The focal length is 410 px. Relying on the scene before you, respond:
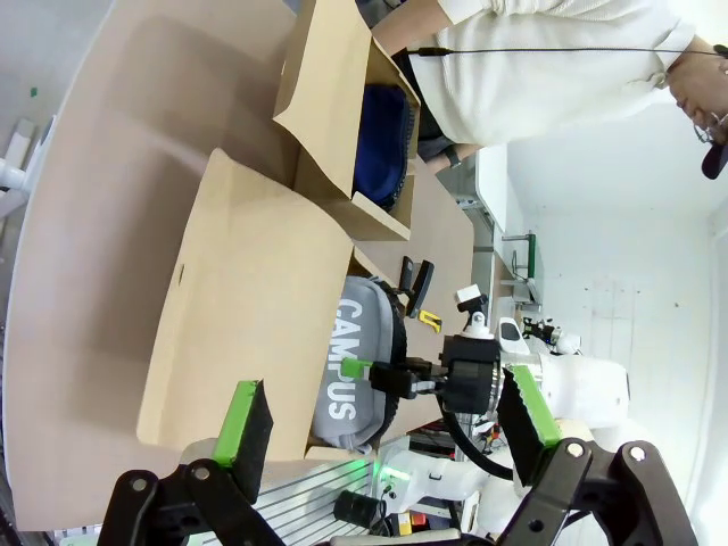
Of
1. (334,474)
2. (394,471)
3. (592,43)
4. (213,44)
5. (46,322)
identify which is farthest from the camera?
(394,471)

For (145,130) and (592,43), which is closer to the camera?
(145,130)

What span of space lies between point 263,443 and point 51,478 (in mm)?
263

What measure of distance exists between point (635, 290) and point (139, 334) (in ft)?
11.85

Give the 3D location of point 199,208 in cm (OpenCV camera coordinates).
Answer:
(-12.5, -5.3, 29.4)

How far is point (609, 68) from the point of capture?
620mm

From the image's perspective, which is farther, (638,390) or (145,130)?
(638,390)

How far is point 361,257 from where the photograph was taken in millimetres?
508

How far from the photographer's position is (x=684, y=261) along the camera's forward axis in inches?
108.34

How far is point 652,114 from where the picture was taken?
2.06 m

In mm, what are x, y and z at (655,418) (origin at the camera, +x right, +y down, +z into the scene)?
(2326, 1107, 2574)

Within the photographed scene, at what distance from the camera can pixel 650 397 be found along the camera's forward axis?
265.0 centimetres

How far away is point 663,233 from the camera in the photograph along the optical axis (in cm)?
289.8

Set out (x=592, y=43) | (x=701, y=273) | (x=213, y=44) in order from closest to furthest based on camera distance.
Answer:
(x=213, y=44) → (x=592, y=43) → (x=701, y=273)

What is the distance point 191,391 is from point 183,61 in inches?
11.82

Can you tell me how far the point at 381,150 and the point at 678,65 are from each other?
25.07 inches

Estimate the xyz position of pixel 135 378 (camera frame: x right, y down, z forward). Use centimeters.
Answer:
(-19.7, 8.6, 31.3)

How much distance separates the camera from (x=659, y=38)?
53.6 centimetres

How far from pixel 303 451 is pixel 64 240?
0.974 ft

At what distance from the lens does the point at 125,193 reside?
0.981ft

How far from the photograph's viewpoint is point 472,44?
703 mm

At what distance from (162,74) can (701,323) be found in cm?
373.7

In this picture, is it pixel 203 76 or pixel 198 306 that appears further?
pixel 203 76
